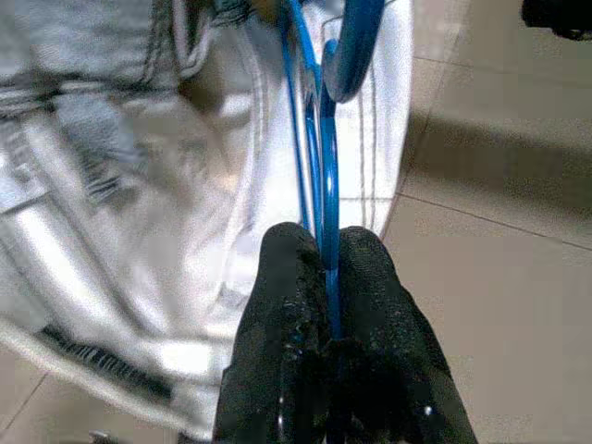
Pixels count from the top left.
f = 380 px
Input: Estimate depth: the spot at (392, 303).
Output: 0.067 metres
Input: Estimate depth: the spot at (260, 297).
Output: 0.068 metres
Input: Estimate depth: the spot at (280, 251).
Output: 0.078 metres
Input: Estimate depth: the spot at (435, 212).
Output: 0.877 metres
Input: Estimate depth: the spot at (291, 312).
Output: 0.062 metres
